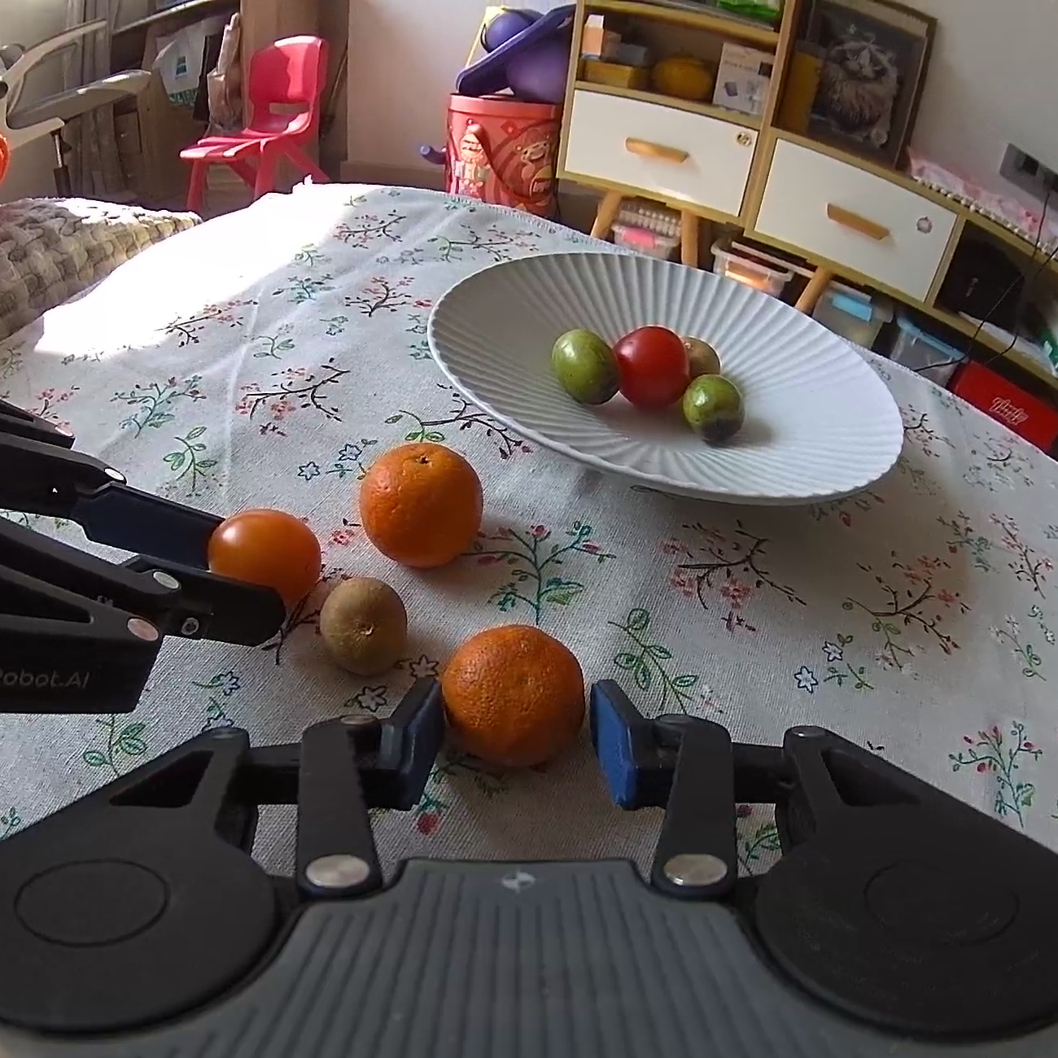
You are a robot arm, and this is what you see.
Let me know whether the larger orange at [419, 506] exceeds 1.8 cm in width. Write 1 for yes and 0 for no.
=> 1
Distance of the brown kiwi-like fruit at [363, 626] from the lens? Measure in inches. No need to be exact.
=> ~6 in
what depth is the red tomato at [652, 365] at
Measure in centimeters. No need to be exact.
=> ~25 cm
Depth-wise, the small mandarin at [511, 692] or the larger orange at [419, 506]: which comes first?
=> the small mandarin
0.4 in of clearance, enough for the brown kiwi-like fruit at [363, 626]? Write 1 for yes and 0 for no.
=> 0
